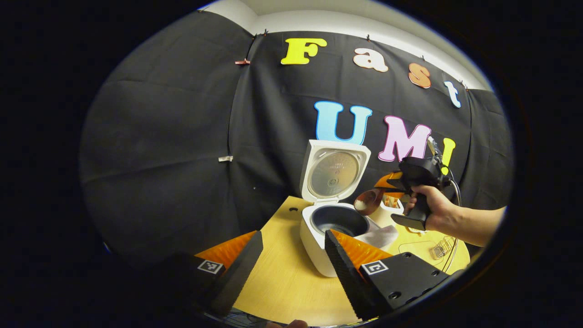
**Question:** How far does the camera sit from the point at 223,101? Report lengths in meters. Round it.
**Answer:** 0.69

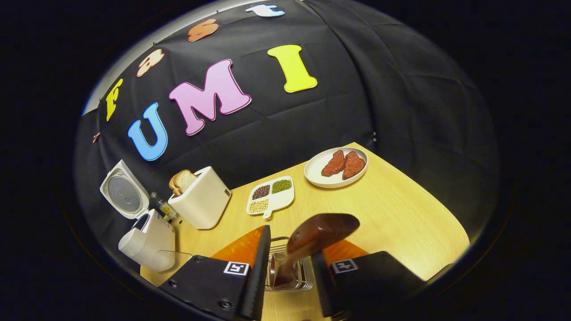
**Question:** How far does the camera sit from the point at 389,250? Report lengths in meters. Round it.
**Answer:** 0.15

